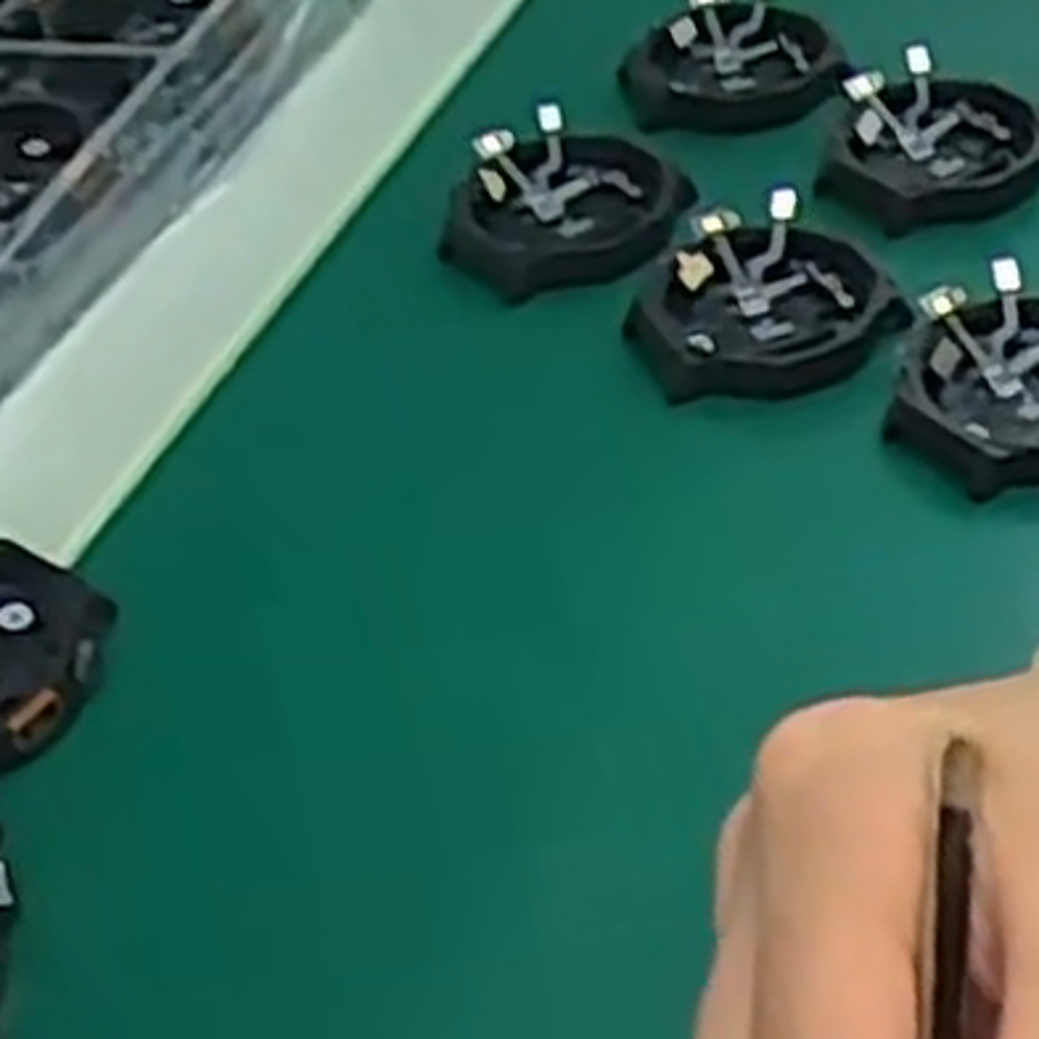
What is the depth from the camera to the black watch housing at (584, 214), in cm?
43.2
